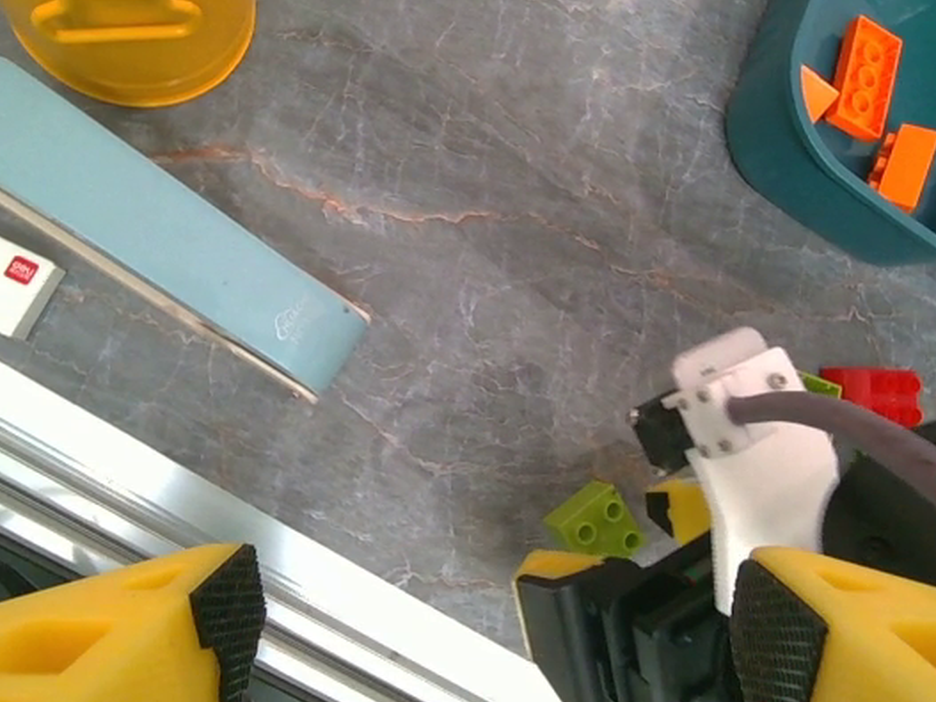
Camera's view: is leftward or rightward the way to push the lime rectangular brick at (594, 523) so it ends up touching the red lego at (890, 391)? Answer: Rightward.
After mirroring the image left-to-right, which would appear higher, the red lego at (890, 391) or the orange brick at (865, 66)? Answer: The orange brick.
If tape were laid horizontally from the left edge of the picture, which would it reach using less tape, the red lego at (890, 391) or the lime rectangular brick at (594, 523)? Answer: The lime rectangular brick.
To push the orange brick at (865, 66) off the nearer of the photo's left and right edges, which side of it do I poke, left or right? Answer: Left.
